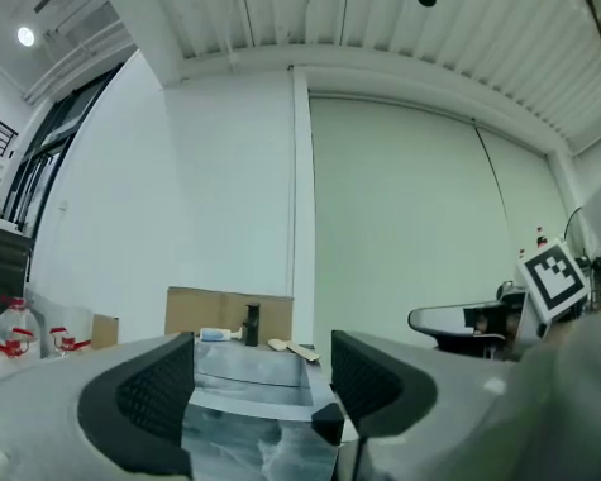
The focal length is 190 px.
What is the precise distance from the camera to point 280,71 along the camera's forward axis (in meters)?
1.259

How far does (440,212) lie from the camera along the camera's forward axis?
122.2 centimetres

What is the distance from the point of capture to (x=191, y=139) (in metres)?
1.034

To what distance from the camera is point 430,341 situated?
3.316 ft

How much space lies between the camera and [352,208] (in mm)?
1175

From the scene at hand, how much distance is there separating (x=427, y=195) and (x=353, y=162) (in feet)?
1.881

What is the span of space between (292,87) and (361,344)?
62.81 inches

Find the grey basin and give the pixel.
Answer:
[248,438]

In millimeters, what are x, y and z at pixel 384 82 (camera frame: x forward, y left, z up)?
(1313, -745, 1319)

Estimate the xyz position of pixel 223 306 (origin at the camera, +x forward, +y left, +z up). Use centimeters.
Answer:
(77.1, 33.5, -29.6)

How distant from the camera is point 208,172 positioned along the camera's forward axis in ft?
3.197

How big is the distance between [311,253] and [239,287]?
366 mm

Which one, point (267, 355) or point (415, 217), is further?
point (415, 217)

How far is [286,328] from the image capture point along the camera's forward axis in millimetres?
763

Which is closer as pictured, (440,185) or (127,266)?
(127,266)

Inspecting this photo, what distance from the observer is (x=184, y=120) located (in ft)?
3.540

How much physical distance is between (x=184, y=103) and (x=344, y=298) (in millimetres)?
1805
